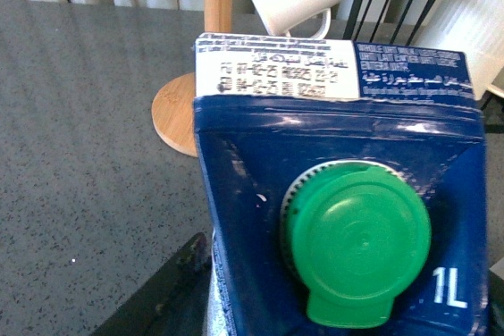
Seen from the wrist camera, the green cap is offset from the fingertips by 0.005 metres to the right.
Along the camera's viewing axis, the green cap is 0.065 metres out.
